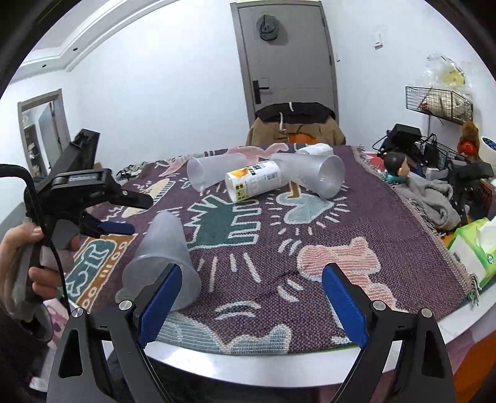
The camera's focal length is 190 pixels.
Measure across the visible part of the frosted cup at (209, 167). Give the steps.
Actual size ≈ 14.8 cm
Endpoints: (188, 179), (236, 152)
Size in pixels = √((236 - 188)² + (179 - 152)²) = 55 px
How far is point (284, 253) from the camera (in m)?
0.25
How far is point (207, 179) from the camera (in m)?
0.44
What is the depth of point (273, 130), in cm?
109.0
